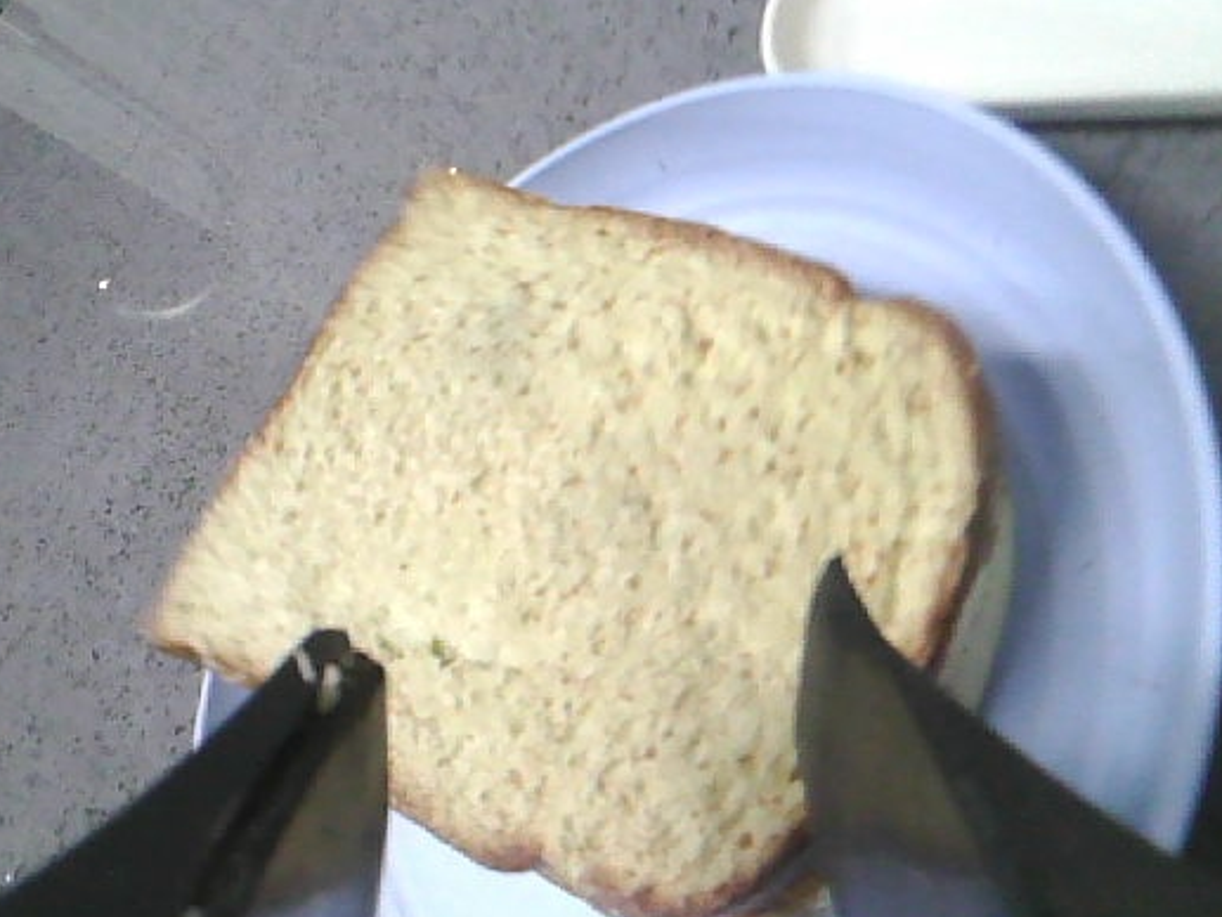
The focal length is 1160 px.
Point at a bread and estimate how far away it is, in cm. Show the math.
Pixel: (570, 454)
Edge pixels: (423, 823), (777, 252)
Apparent span = sqrt((777 - 423)**2 + (823 - 252)**2) = 672 px
Physical span ~ 11.2 cm
Depth = focal length * physical span / apparent span = 1160 * 11.2 / 672 = 19.3 cm
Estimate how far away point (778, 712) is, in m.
0.180
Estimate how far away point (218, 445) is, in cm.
38.0
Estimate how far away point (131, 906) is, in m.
0.068
